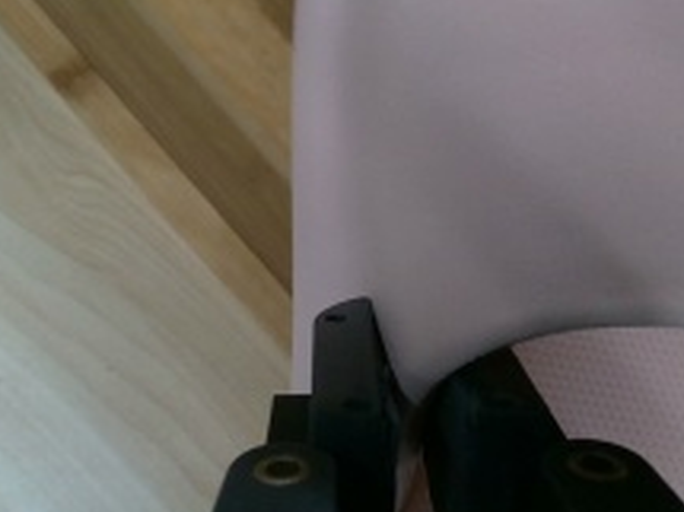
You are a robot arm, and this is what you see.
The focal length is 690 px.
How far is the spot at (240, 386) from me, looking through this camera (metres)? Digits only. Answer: 0.332
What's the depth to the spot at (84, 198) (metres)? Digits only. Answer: 0.335
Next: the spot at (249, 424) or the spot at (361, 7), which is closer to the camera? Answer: spot at (361, 7)
